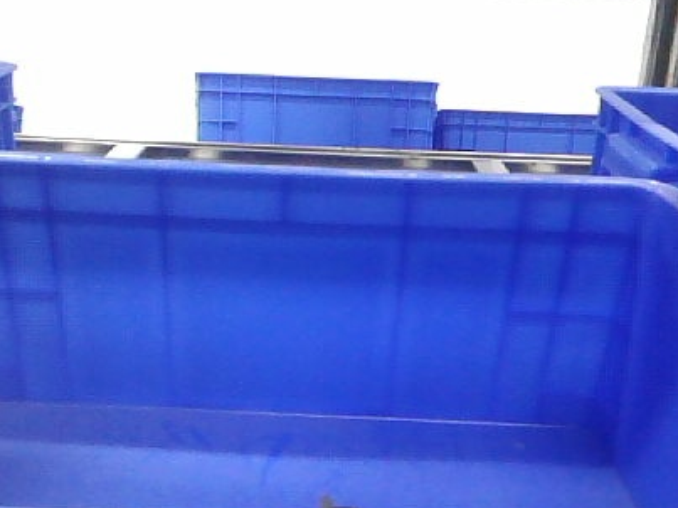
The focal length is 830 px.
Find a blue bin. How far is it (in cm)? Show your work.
Position in the image: (248, 108)
Edge pixels: (198, 106), (435, 116)
Size in pixels = sqrt((435 - 198)^2 + (116 - 106)^2) = 237 px
Real size ≈ 42.6 cm
Distance from the camera = focal length * real size / size in pixels = 830 * 42.6 / 237 = 149.2 cm
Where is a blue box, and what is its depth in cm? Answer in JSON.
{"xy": [490, 132], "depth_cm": 180.3}
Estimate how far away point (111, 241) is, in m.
0.478
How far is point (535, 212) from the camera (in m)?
0.467
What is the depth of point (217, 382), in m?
0.518
